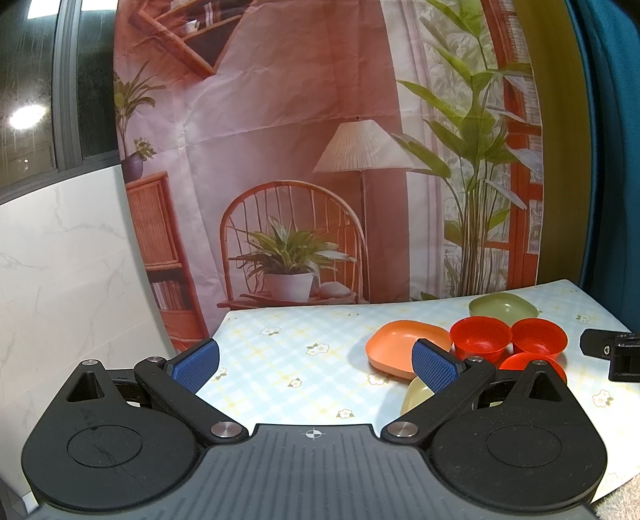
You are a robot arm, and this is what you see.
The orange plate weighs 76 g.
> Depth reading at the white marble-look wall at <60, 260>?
71.0 centimeters
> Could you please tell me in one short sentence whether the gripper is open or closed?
The gripper is open.
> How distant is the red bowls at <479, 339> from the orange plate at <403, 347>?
14.8 centimeters
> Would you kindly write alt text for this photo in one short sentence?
A black gripper faces a table of colourful dishes in front of a backdrop printed with plants, a chair and a lamp.
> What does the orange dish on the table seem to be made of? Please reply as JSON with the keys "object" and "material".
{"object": "orange dish", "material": "plastic"}
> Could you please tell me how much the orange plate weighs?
76 g
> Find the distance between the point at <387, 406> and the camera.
41.0 centimeters
